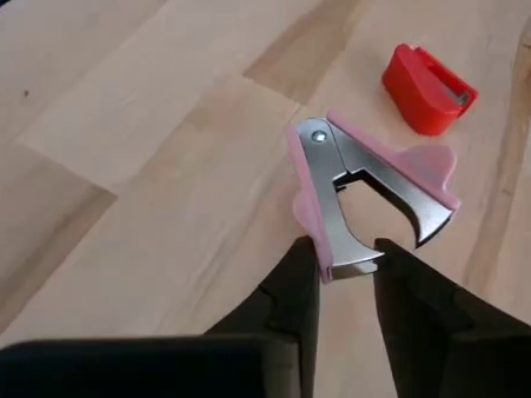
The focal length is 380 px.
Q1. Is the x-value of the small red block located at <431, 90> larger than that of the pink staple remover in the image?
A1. yes

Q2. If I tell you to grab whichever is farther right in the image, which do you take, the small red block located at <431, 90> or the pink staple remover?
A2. the small red block

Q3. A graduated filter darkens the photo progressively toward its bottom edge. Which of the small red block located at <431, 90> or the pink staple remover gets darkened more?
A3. the pink staple remover

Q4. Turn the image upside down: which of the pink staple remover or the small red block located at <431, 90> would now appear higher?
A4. the pink staple remover

